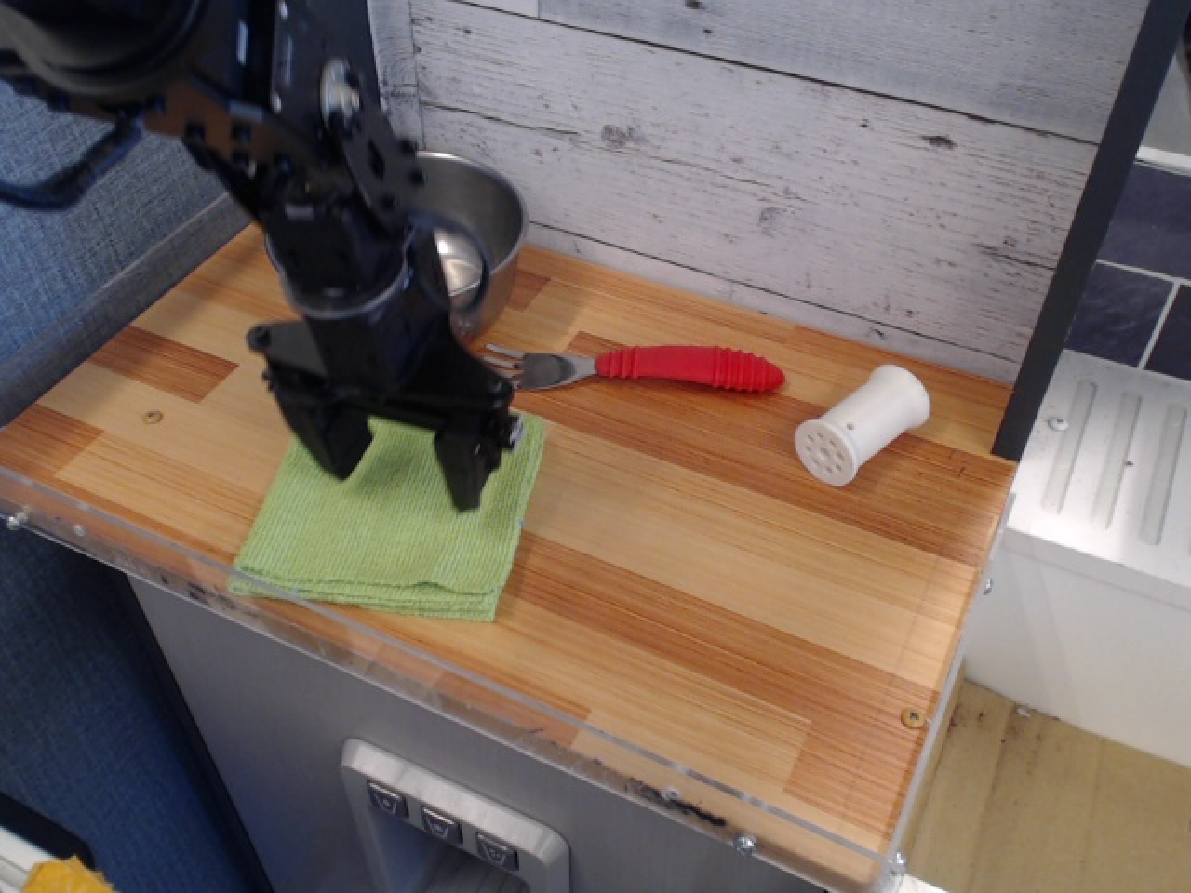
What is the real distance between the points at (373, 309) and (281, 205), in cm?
4.3
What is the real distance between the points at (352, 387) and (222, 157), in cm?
9.5
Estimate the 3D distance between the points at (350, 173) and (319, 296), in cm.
5.1
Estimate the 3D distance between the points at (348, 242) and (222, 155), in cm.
4.2
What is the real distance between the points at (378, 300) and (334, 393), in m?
0.072
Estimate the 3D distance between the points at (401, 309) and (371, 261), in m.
0.030
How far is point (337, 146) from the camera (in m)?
0.307
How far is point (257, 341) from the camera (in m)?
0.407
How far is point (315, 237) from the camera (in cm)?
33.7
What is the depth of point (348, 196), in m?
0.329
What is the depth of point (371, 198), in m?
0.325
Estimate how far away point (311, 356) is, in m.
0.400
